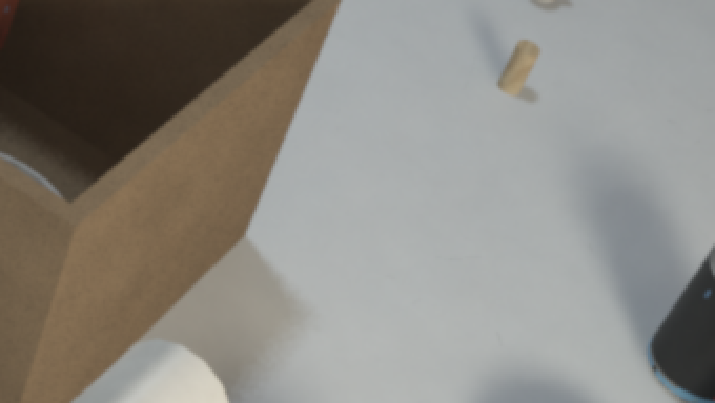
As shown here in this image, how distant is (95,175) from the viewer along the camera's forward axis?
1.244 metres

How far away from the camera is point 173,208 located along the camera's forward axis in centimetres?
103.9

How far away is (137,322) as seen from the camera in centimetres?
111.8

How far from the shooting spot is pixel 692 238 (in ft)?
4.683

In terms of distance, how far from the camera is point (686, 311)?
125.5cm

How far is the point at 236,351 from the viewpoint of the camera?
1.171 m
